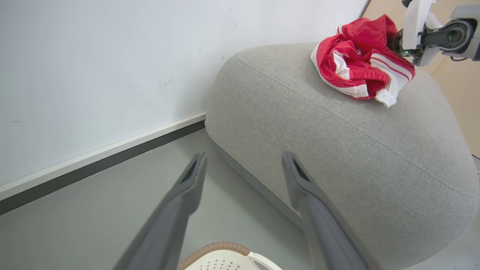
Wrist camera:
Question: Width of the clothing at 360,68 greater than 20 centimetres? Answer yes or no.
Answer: no

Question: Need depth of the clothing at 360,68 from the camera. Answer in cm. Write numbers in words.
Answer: thirty-one centimetres

